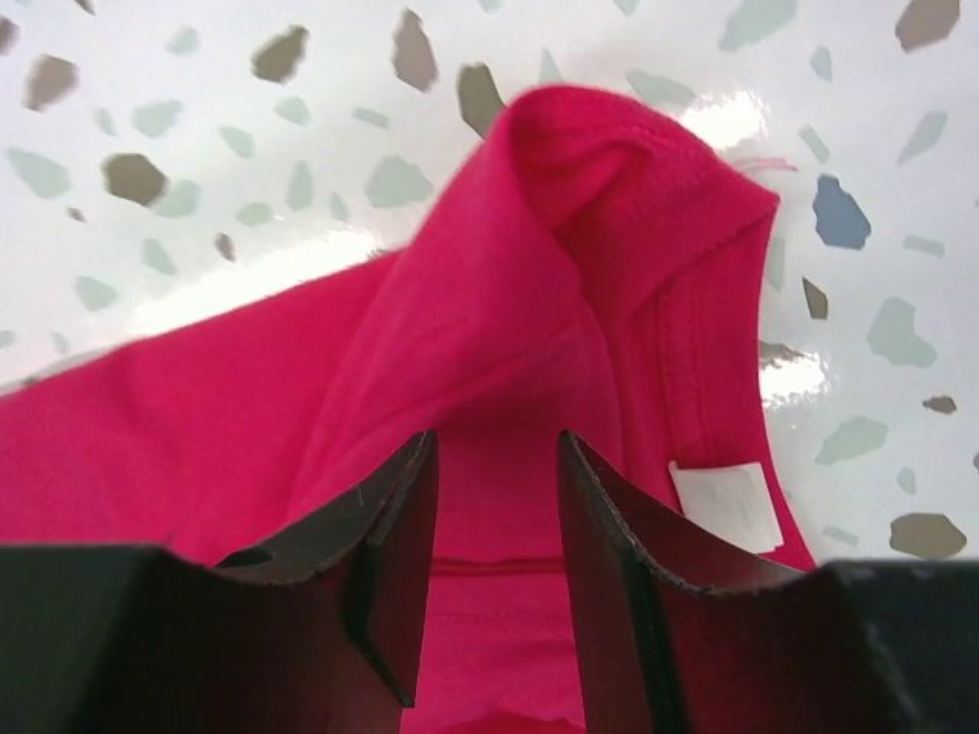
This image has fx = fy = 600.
If an object sitting exactly at the photo's centre swapped places with the white label seen at (727, 506), which way would that object move, right or left? -> Right.
Sorting by position in the frame with the highest in the image listed first, which of the bunched collar seen at (612, 184) or the white label seen at (727, 506) comes first? -> The bunched collar.
